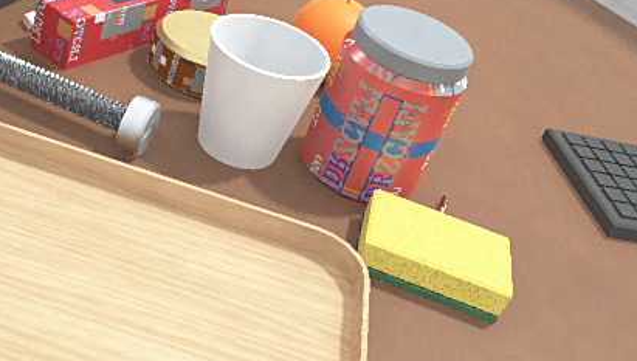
The direct distance between the bolt at pixel (76, 99) and the tray at pixel (79, 302) works out to 0.163m.
Seen from the camera, of the box at pixel (123, 11) and the bolt at pixel (76, 99) the further one is the box.
The scene depth at the tray at pixel (79, 302) is 0.444m.
